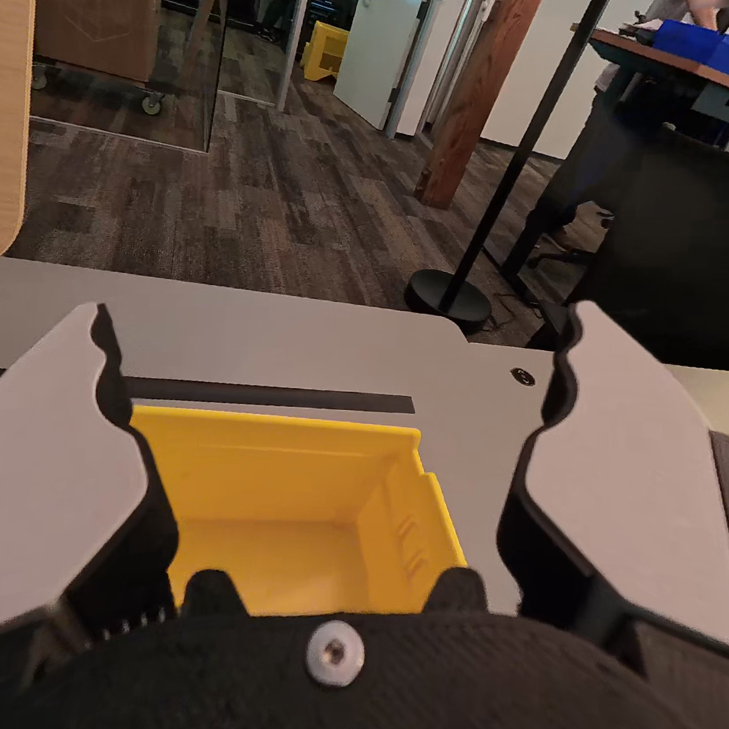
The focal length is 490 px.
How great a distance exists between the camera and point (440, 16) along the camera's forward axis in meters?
3.39

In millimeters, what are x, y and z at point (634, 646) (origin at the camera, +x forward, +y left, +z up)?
(60, -30, -31)

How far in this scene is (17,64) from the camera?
0.25 metres

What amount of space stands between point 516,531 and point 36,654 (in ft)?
0.20

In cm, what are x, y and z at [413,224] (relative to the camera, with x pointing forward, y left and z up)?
(273.8, -27.7, 82.5)

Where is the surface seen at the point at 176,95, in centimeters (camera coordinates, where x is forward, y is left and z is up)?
(303.9, 126.7, 182.2)

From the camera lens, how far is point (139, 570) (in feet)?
0.23

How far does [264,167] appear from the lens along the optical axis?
266.0cm

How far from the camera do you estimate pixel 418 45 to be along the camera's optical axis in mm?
3550

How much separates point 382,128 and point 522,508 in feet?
14.73

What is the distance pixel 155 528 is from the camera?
73mm

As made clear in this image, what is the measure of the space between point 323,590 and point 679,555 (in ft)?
1.05

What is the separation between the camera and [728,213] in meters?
1.05

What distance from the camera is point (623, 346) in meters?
0.10

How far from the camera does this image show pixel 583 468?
0.08 metres
